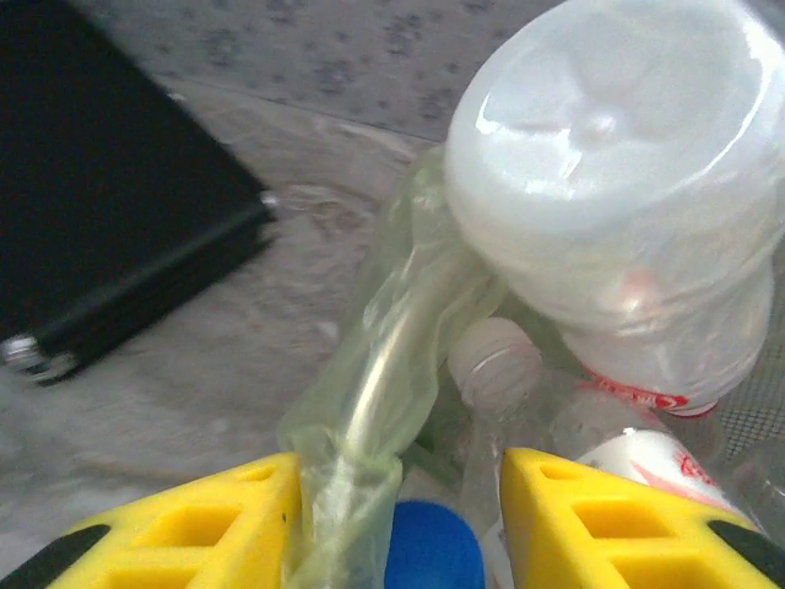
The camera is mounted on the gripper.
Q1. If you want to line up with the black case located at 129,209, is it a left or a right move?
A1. left

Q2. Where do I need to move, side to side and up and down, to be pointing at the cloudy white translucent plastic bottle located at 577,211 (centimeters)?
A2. right: 2.9, then up: 4.9

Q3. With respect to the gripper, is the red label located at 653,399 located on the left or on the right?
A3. right

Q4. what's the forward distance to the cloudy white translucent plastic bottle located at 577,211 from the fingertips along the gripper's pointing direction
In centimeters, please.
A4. 1.2

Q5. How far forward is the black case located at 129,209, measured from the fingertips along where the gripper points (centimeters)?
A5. 25.9

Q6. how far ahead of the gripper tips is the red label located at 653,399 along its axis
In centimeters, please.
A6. 3.2

